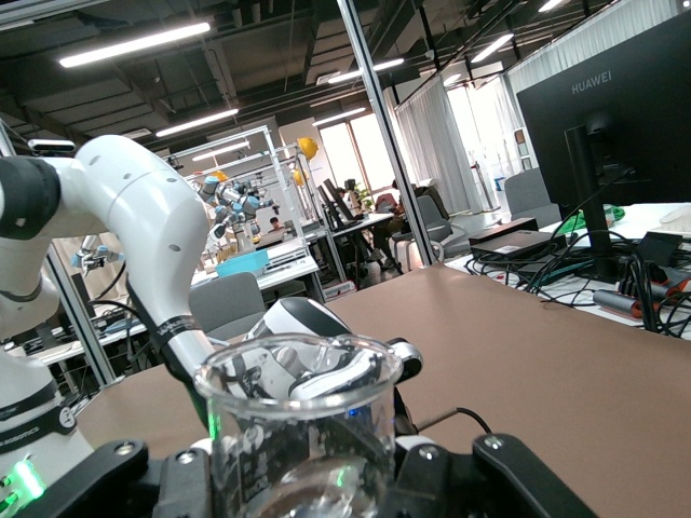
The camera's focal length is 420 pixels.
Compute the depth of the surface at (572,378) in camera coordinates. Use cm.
58.0 cm or so.

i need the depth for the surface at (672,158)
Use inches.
29.7 in from the camera.

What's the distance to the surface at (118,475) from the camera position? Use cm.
I'd estimate 9.4 cm.

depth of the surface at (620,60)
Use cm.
77.1 cm.

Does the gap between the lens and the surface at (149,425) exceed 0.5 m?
Yes.

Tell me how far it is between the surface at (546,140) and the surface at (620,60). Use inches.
Approximately 11.6 in.

